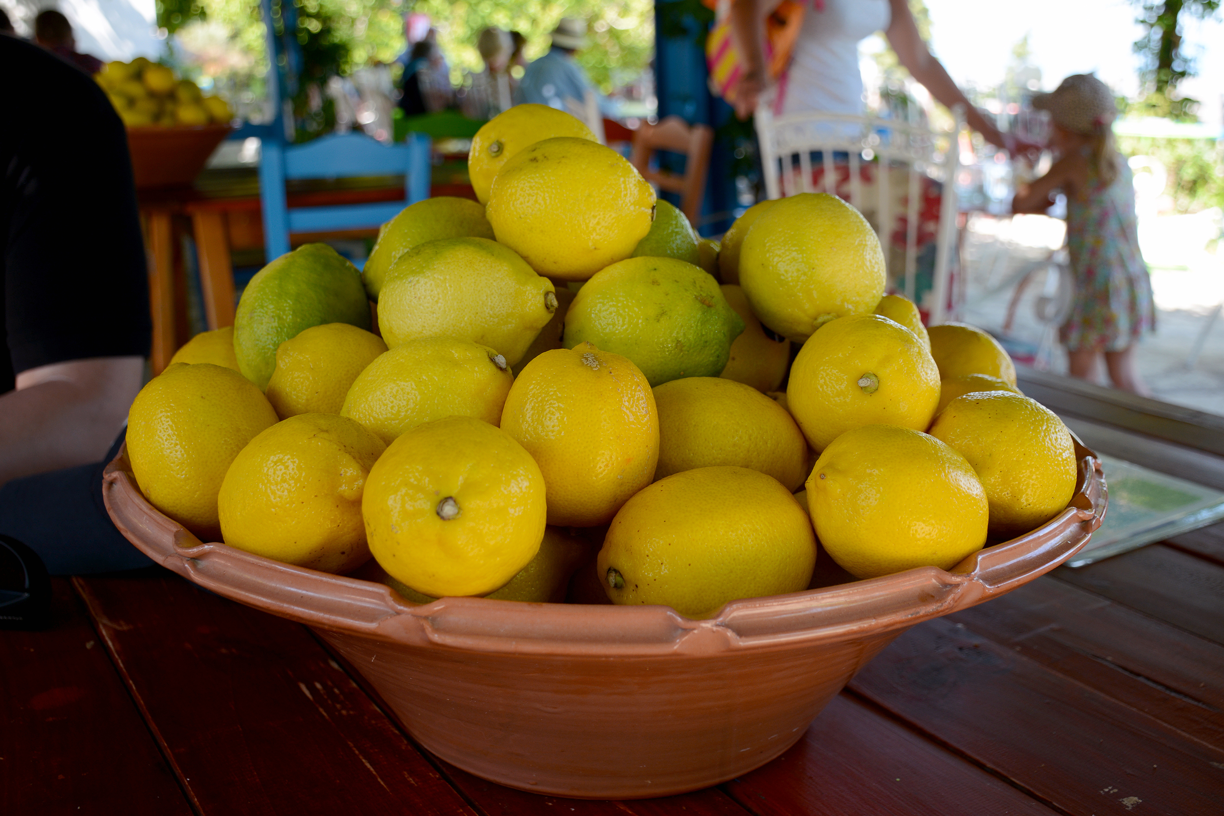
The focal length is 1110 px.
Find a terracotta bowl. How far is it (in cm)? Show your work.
Pixel: (602, 658)
Endpoints: (118, 526), (1058, 563)
Apparent span = √((1058 − 118)² + (563 − 526)²) = 941 px
Actual span ≈ 40.2 cm
Distance from the camera = focal length × actual span / apparent span = 1110 × 40.2 / 941 = 47.4 cm
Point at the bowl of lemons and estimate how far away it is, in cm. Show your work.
Pixel: (595, 466)
Endpoints: (125, 444), (1102, 495)
Apparent span = √((1102 − 125)² + (495 − 444)²) = 978 px
Actual span ≈ 44.6 cm
Distance from the camera = focal length × actual span / apparent span = 1110 × 44.6 / 978 = 50.6 cm
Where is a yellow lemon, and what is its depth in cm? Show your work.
Pixel: (706, 541)
Endpoints: (599, 558), (809, 528)
Apparent span = √((809 − 599)² + (558 − 528)²) = 212 px
Actual span ≈ 9.3 cm
Distance from the camera = focal length × actual span / apparent span = 1110 × 9.3 / 212 = 48.7 cm
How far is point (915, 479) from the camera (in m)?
0.484
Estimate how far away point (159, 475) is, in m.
0.520
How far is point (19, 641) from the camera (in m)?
0.590
